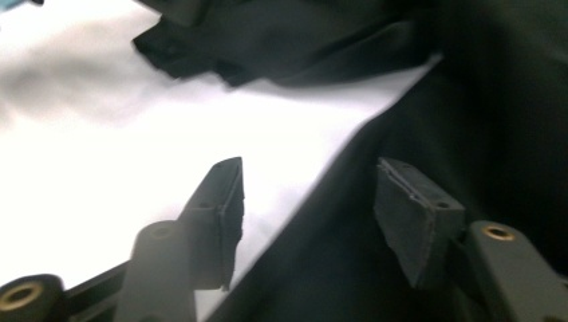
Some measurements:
**Question:** Do you think the point at (537, 128) or the point at (235, 52) is closer to the camera? Answer in a sentence.
**Answer:** The point at (537, 128) is nearer.

**Question:** Identify whichever of the point at (419, 140) and the point at (307, 90) lies farther from the camera. Tell me briefly.
**Answer:** The point at (307, 90).

**Question:** which is deeper the point at (48, 43) or the point at (390, 231)
Answer in a sentence.
**Answer:** The point at (48, 43) is farther.

**Question:** Could you estimate how far the point at (137, 167) is from the camera (millimetres)? Answer in a sentence.
**Answer:** Its depth is about 146 mm.

**Question:** dist the point at (537, 128) to the point at (137, 167) (millimetres)? Tell me briefly.
**Answer:** Roughly 167 mm.

**Question:** What is the true 3D distance from the point at (419, 140) to the point at (390, 231) (millimetres)? Tell me briefly.
**Answer:** Close to 56 mm.

